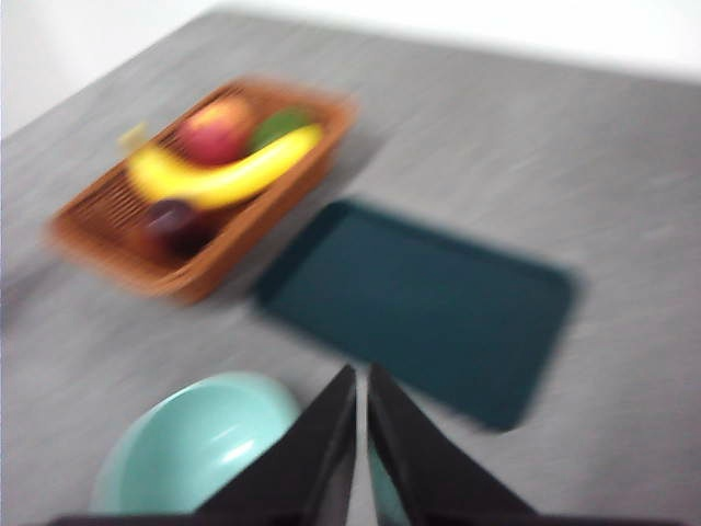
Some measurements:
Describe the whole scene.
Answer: A grey surface holds a brown basket with a banana and other fruit at the upper left, and an empty dark rectangular tray near the middle. A mint-green bowl is at the lower left, beside the black gripper fingers. The right side of the surface is mostly clear, and the image is slightly blurry.
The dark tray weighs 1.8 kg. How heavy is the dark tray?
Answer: The dark tray weighs 1.8 kg.
depth from camera for the spot at pixel 645,219
Tell me briefly.
Answer: Roughly 47.5 centimetres from the viewpoint.
Which is the far one, the flat dark rectangular tray seen at 422,306 or the spot at pixel 107,112? Answer in a sentence.
Answer: The spot at pixel 107,112 is the farther one.
Is the spot at pixel 200,237 nearer to the point the photo was taken from than the spot at pixel 466,472? Return a boolean.
Answer: False
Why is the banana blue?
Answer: It isn't blue; it's yellow.
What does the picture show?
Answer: A brown basket of fruit, an empty dark tray and a mint-green bowl sit on a grey surface, with a black gripper at the bottom edge.
